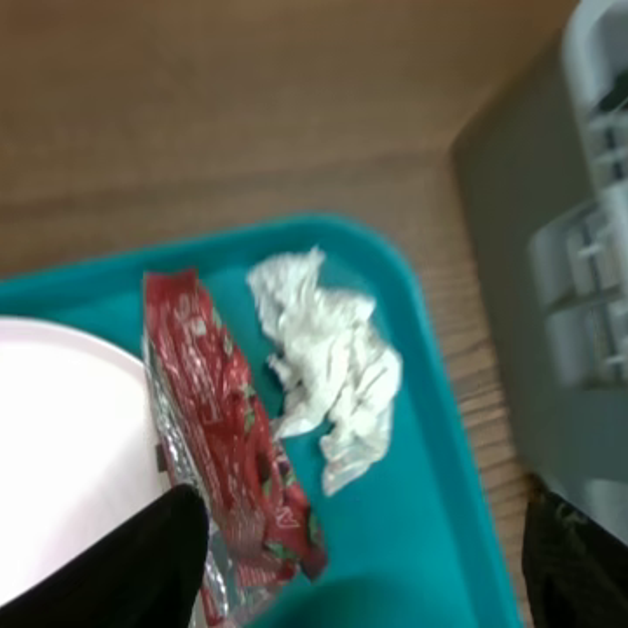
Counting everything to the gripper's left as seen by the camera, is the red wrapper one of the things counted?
yes
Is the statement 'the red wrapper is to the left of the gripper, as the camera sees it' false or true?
true
